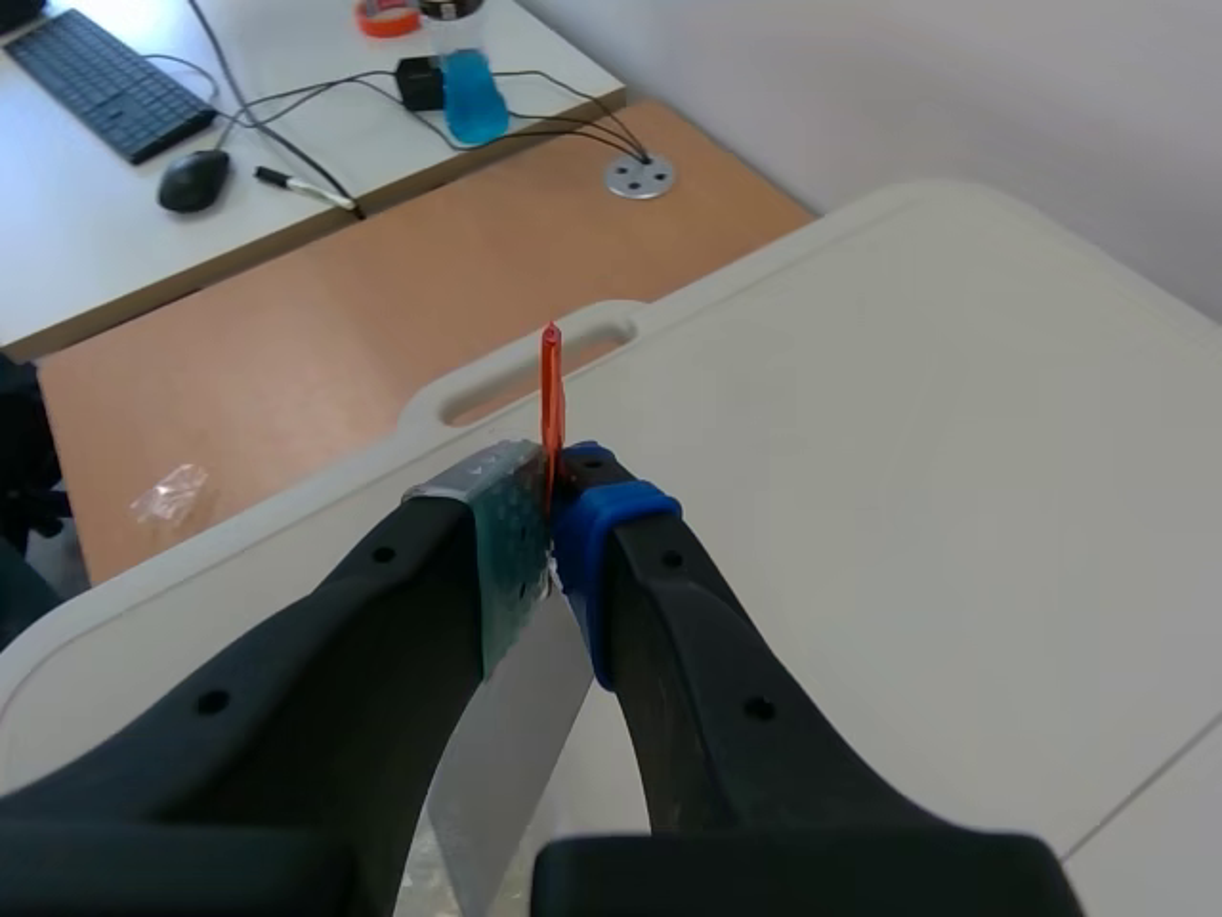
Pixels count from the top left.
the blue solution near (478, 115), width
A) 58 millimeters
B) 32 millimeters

A

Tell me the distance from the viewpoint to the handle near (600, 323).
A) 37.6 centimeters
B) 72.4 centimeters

A

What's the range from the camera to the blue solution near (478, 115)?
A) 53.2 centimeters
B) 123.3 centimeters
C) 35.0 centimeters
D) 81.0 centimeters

D

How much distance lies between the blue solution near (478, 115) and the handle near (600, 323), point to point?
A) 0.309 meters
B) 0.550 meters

B

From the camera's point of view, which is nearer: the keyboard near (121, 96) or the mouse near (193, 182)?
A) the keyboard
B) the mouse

B

